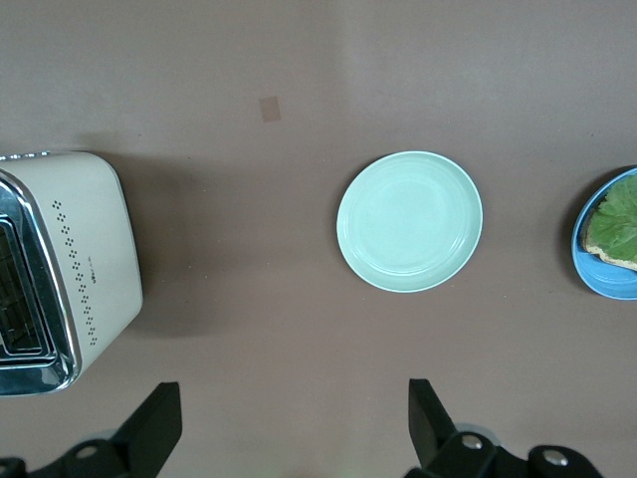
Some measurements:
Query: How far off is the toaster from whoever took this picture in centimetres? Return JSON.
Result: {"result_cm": 39.7}
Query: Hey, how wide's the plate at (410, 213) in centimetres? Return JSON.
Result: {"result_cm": 20.0}
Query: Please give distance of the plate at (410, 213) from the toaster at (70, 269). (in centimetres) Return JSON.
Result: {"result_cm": 41.5}
